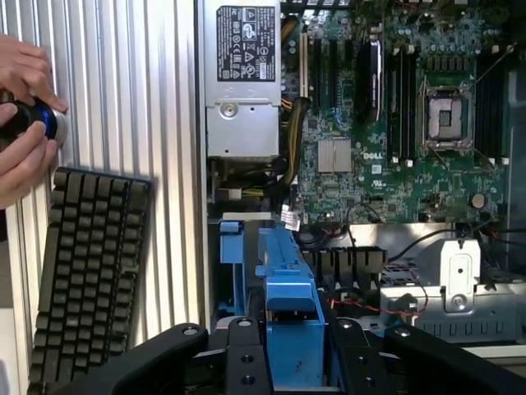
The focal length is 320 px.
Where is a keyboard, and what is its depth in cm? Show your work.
Position in the image: (86, 271)
Opposite edges: (41, 280), (135, 293)
Apparent span = √((135 − 41)² + (293 − 280)²) = 95 px
True span ≈ 12.0 cm
Depth = focal length × true span ÷ apparent span = 320 × 12.0 ÷ 95 = 40.4 cm
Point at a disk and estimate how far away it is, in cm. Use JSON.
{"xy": [292, 304], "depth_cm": 11.9}
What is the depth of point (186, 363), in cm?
9.5
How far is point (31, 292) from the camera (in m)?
0.453
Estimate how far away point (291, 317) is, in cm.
11.8
